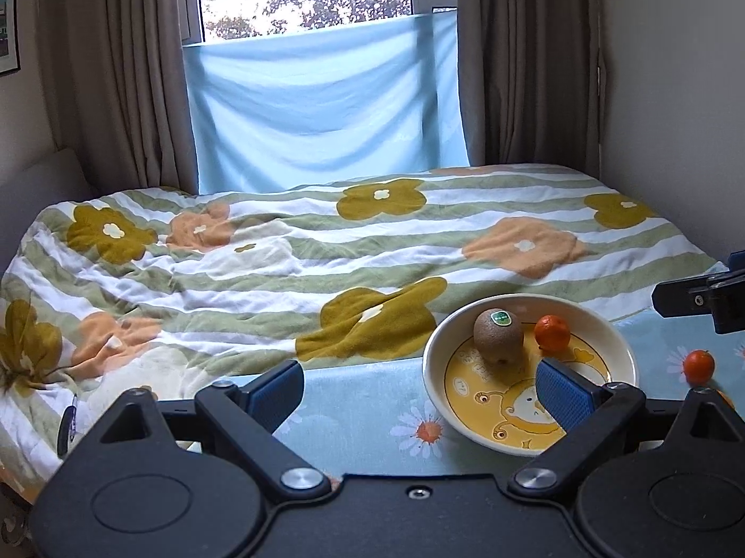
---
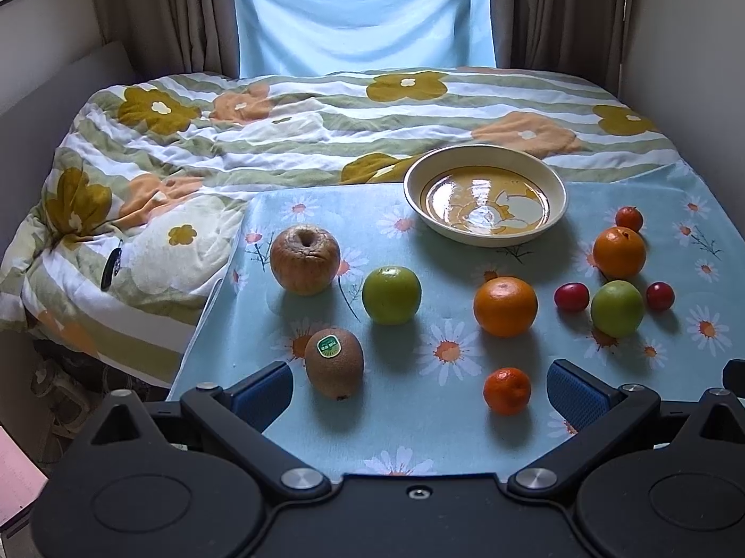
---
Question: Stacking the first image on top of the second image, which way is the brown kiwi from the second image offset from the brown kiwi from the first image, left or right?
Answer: Left

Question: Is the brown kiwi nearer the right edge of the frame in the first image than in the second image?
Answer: Yes

